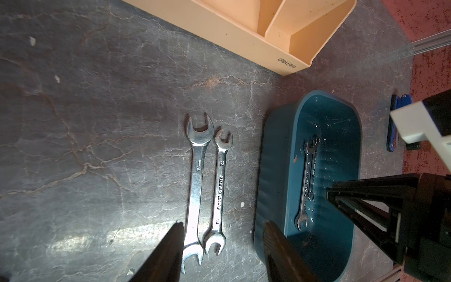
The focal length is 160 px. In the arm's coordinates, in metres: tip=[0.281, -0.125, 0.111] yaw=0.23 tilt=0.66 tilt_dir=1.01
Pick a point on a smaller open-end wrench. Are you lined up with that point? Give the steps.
Smaller open-end wrench: pixel (215, 237)
Spot straight below the gripper: (181, 185)
Offset right in the picture ≈ 0.041 m
Offset up in the picture ≈ -0.068 m
Picture right, in the arm's axes = (cos(yaw), sin(yaw)) = (cos(0.23), sin(0.23)) = (0.974, 0.228)
Picture up, in the arm's axes = (-sin(yaw), cos(yaw)) = (-0.228, 0.974)
Move = offset right · picture right + offset up · picture up = 0.041 · (0.974, 0.228) + (-0.068) · (-0.228, 0.974) = (0.055, -0.057) m
New position = tip + move = (0.281, -0.125) + (0.055, -0.057) = (0.336, -0.182) m
Length of the move = √(0.055² + (-0.057)²) = 0.079 m
Lined up (within 0.02 m)? 0.079 ≥ 0.02, so no
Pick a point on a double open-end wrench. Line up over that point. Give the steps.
Double open-end wrench: pixel (199, 138)
Spot straight below the gripper: (181, 185)
Offset right in the picture ≈ 0.021 m
Offset up in the picture ≈ 0.051 m
Picture right, in the arm's axes = (cos(yaw), sin(yaw)) = (cos(0.23), sin(0.23)) = (0.974, 0.228)
Picture up, in the arm's axes = (-sin(yaw), cos(yaw)) = (-0.228, 0.974)
Move = offset right · picture right + offset up · picture up = 0.021 · (0.974, 0.228) + 0.051 · (-0.228, 0.974) = (0.009, 0.054) m
New position = tip + move = (0.281, -0.125) + (0.009, 0.054) = (0.290, -0.071) m
Length of the move = √(0.009² + 0.054²) = 0.055 m
Lined up to begin with (within 0.02 m)? 0.055 ≥ 0.02, so no
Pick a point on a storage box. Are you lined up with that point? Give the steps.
Storage box: pixel (277, 32)
Spot straight below the gripper: (181, 185)
Offset right in the picture ≈ 0.143 m
Offset up in the picture ≈ 0.199 m
Picture right, in the arm's axes = (cos(yaw), sin(yaw)) = (cos(0.23), sin(0.23)) = (0.974, 0.228)
Picture up, in the arm's axes = (-sin(yaw), cos(yaw)) = (-0.228, 0.974)
Move = offset right · picture right + offset up · picture up = 0.143 · (0.974, 0.228) + 0.199 · (-0.228, 0.974) = (0.094, 0.226) m
New position = tip + move = (0.281, -0.125) + (0.094, 0.226) = (0.375, 0.101) m
Length of the move = √(0.094² + 0.226²) = 0.245 m
Lined up (within 0.02 m)? 0.245 ≥ 0.02, so no
